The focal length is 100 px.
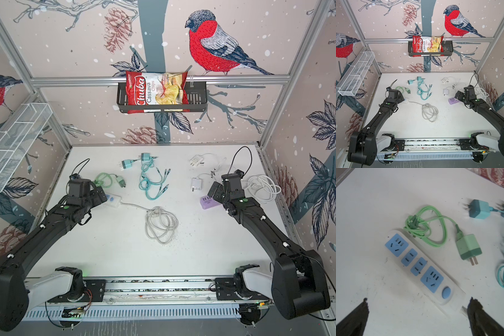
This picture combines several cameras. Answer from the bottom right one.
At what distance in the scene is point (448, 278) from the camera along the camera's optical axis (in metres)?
0.200

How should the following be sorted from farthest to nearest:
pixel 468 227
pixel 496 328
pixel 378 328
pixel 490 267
pixel 468 227 > pixel 490 267 > pixel 378 328 > pixel 496 328

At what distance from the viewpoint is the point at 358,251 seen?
0.206m

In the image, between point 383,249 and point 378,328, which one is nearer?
point 378,328

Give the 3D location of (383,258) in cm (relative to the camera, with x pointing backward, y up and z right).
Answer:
(-21.3, -1.2, -7.7)

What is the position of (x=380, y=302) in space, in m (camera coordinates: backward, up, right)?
(-0.191, -0.087, -0.073)

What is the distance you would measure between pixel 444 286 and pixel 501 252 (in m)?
0.196

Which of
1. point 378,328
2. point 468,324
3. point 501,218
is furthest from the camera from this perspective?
point 501,218

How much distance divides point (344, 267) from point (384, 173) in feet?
0.818

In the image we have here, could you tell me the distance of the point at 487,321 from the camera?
0.073m

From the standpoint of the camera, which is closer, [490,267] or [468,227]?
[490,267]

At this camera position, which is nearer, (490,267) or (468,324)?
(468,324)

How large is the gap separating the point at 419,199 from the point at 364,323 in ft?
0.884

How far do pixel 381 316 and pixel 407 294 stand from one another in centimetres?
5.7

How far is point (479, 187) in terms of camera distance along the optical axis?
0.329m

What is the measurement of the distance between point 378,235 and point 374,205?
7.6 centimetres

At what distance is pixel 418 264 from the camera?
194 millimetres

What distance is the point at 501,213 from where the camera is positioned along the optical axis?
1.013 ft

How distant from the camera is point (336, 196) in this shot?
0.229 metres

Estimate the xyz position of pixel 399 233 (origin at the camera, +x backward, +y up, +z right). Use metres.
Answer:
(-0.203, 0.035, -0.043)

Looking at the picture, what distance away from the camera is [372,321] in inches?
7.13

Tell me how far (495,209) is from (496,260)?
138 mm

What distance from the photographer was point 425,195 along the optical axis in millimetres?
279
